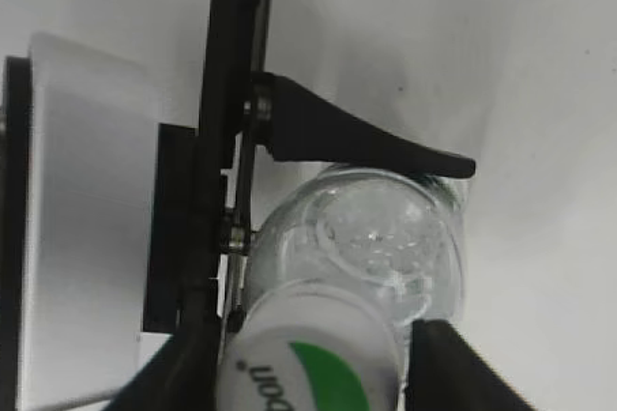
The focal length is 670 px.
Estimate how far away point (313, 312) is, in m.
0.107
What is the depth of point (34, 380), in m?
0.118
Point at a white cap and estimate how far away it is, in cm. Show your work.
Location: (309, 374)
Edge pixels: (221, 364), (395, 408)
Size in pixels = sqrt((395 - 221)^2 + (408 - 364)^2) = 179 px
Real size: about 2.8 cm
Distance = focal length * real size / size in pixels = 670 * 2.8 / 179 = 10.5 cm
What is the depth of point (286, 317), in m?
0.106
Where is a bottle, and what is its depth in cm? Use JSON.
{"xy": [354, 259], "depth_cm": 16.5}
